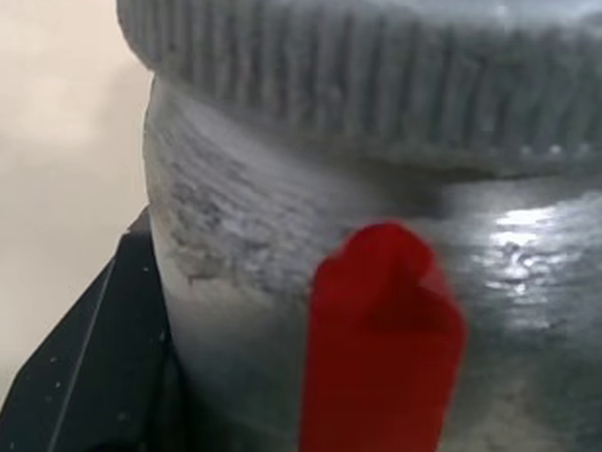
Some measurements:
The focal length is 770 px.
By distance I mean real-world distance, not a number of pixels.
How far are point (252, 433) and point (96, 373) from each other? about 0.5 inches
How far away from the viewer does point (166, 380) sit? about 2.5 inches
Tell me if point (162, 98) is beyond 1 inch from the camera. yes
At what distance from the camera does point (96, 373) appear? about 2.5 inches
Please report the distance between the lens and point (154, 234). about 2.5 inches
depth of point (186, 94) about 2.2 inches
What's the z-distance of point (24, 396) from the camera? about 2.5 inches
Point (154, 234) to point (166, 380), how far? about 0.5 inches
